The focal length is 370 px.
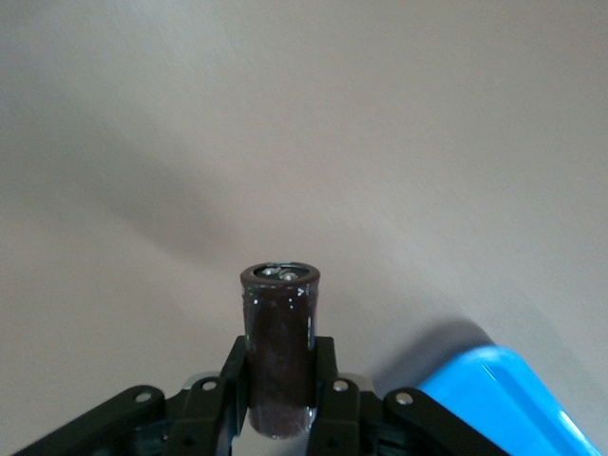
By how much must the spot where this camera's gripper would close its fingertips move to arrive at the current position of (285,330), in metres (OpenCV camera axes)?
(0.003, -0.029, -0.038)

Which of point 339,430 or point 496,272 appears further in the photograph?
point 496,272

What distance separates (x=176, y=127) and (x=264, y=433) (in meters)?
0.19

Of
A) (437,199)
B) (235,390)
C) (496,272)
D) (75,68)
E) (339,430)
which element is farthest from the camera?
(496,272)

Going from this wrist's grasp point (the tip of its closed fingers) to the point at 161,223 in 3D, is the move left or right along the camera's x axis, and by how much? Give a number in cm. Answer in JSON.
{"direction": "left", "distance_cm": 8.7}

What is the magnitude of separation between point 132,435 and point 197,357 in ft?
0.58

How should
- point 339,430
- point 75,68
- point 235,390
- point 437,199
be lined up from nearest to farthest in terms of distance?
point 339,430, point 235,390, point 75,68, point 437,199

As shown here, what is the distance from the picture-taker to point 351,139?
9.85 inches

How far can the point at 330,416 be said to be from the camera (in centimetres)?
9.8

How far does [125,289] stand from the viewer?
10.04 inches

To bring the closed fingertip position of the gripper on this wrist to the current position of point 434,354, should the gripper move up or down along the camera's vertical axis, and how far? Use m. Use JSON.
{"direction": "down", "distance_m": 0.038}

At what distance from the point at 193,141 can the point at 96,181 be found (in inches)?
2.68

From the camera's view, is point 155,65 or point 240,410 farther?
point 155,65

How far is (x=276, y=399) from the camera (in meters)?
0.13

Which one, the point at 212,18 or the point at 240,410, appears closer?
the point at 240,410

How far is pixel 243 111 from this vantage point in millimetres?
238

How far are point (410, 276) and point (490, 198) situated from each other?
0.273 ft

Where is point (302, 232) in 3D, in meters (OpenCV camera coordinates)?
(-0.003, 0.000, 0.261)

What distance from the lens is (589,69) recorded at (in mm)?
259

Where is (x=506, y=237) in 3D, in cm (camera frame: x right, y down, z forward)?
(15.4, 0.5, 28.2)

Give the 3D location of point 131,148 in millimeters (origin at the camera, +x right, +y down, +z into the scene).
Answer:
(-112, -53, 234)

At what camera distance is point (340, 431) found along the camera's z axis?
0.09 m

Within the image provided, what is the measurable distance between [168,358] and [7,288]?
0.12 metres

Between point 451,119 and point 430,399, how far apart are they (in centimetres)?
20.4

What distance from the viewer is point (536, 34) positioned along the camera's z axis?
24.9cm

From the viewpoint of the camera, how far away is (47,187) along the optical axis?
0.23 meters

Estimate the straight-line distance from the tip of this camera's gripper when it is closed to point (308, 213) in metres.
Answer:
0.12
